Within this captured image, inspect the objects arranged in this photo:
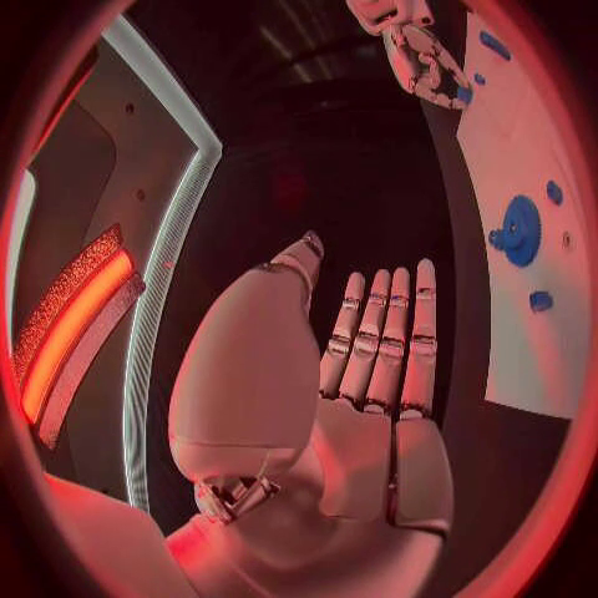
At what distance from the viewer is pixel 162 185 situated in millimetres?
1024

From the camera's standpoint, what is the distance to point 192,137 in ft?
3.724

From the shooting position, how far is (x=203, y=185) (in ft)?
4.124

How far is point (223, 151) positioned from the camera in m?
1.384

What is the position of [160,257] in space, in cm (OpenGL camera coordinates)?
(-111.1, 26.6, -103.0)

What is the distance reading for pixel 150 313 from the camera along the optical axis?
3.165ft

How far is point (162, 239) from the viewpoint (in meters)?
1.044

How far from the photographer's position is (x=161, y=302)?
3.357ft

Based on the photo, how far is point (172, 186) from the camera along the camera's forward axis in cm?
108.7

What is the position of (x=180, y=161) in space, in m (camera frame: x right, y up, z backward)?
(-1.124, 1.021, -1.111)

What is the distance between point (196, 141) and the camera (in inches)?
46.36
